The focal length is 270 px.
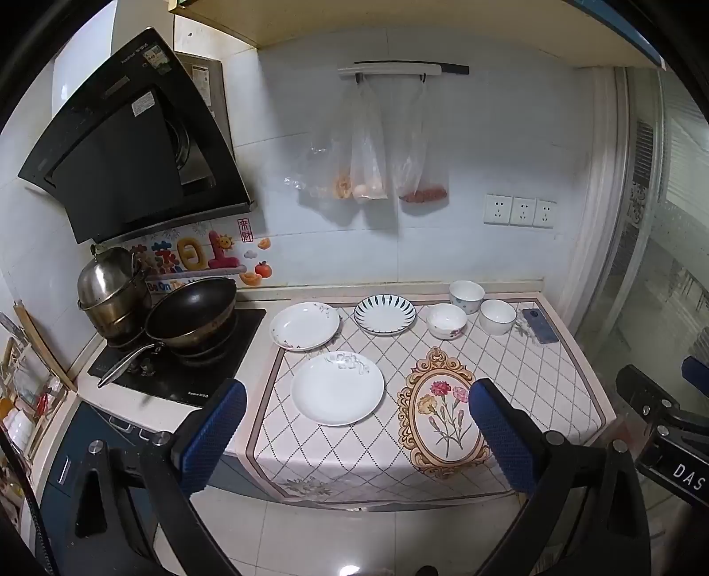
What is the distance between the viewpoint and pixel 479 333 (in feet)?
2.341

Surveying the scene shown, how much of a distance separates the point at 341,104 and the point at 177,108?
0.389 metres

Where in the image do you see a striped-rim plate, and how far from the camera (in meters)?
(384,314), 0.816 meters

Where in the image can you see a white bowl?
(497, 316)

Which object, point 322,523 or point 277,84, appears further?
point 322,523

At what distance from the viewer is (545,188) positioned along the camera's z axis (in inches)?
24.85

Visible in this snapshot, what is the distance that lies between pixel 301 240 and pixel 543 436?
806 millimetres

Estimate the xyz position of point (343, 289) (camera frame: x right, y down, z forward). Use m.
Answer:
(-0.047, -0.037, 0.891)

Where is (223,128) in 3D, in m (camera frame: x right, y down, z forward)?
(-0.357, -0.463, 0.555)

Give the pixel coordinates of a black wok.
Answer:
[192,313]

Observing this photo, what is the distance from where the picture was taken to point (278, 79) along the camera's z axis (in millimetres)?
507

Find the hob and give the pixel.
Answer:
(222, 377)

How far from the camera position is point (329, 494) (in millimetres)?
550

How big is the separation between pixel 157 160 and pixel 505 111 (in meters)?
0.879

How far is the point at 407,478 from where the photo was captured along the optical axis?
467 mm

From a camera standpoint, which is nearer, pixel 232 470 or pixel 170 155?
pixel 170 155

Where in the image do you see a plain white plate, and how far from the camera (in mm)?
(337, 388), 609 mm

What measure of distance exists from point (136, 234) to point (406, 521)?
157.1cm

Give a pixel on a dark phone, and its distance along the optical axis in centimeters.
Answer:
[539, 326], 69.6 centimeters

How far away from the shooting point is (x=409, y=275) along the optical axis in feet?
2.821

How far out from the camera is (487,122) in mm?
545

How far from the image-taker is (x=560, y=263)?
2.536 feet

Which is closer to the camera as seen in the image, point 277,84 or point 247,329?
point 277,84
